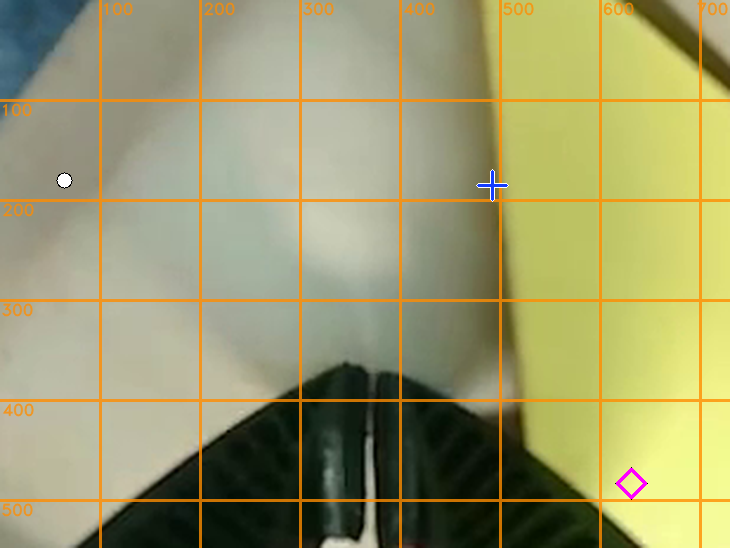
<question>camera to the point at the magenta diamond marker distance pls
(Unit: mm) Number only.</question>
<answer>115</answer>
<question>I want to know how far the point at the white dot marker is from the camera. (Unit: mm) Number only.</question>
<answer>108</answer>
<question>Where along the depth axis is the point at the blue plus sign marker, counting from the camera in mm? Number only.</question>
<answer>106</answer>
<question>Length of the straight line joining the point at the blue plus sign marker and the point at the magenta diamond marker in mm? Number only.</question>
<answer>36</answer>
